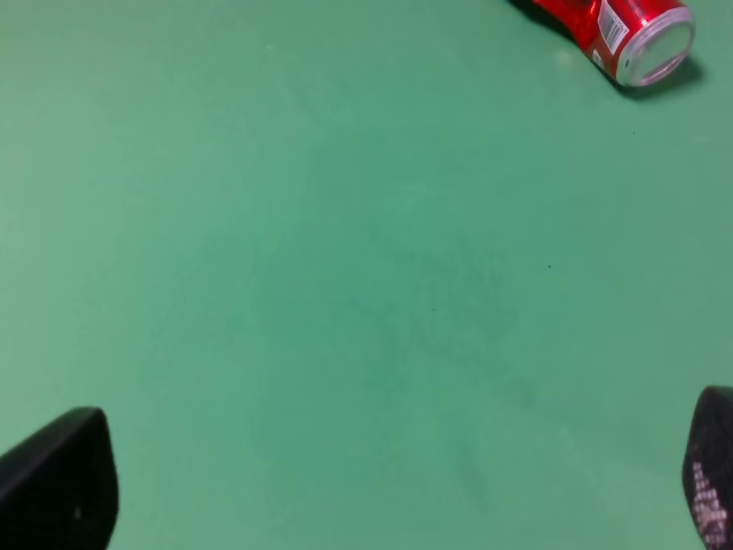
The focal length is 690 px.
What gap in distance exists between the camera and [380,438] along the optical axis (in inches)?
13.35

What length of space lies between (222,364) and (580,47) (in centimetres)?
30.6

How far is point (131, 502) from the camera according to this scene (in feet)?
1.07

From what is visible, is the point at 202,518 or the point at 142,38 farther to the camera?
the point at 142,38

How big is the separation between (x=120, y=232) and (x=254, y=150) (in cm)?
9.3

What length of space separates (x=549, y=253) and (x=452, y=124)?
0.347 feet

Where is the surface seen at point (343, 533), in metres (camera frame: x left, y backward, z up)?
(0.013, -0.319, -0.116)

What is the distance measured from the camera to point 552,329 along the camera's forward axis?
36.4 cm

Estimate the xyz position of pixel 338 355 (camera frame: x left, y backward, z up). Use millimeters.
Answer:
(18, -360, -40)

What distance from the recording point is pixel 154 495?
12.95 inches

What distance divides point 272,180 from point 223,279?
7.0 cm

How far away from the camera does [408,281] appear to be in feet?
1.25

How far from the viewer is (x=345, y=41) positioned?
0.47 metres

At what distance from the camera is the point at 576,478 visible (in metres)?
0.33

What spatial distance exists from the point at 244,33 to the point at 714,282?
33.3 cm

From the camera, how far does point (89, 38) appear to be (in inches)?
18.72

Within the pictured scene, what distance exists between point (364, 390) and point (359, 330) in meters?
0.03

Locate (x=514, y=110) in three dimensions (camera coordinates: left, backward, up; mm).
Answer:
(-89, -437, 106)

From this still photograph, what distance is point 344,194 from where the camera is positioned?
0.41 m

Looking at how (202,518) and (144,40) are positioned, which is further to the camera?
(144,40)
